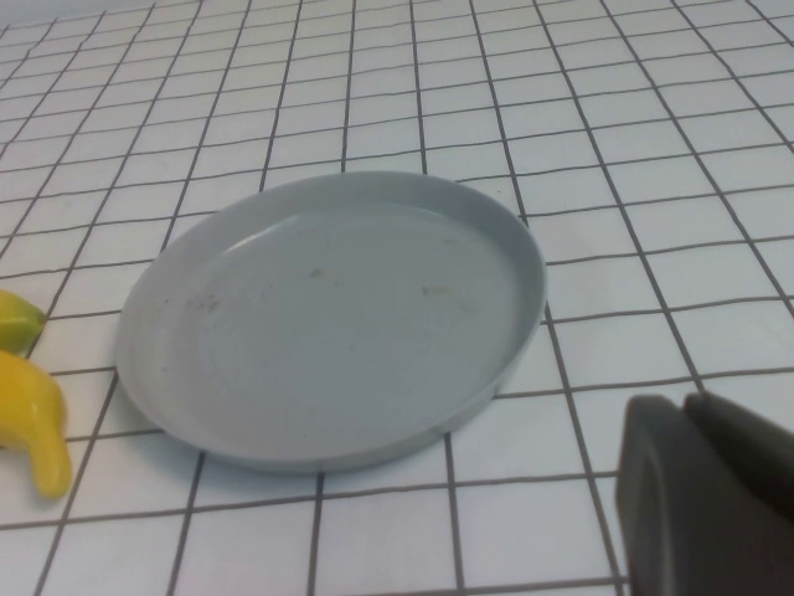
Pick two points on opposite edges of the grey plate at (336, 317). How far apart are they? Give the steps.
Physical span ≈ 19.7 cm
Opposite edges: (116, 354), (546, 292)
Apparent span = √((546 - 116)² + (354 - 292)²) = 434 px
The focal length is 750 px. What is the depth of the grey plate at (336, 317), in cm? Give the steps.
Depth = focal length × physical span / apparent span = 750 × 19.7 / 434 = 34.0 cm
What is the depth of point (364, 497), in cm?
29.4
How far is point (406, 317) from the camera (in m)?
0.360
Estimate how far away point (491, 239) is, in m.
0.391
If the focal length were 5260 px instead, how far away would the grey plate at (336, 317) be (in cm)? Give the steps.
Depth = focal length × physical span / apparent span = 5260 × 19.7 / 434 = 238.8 cm
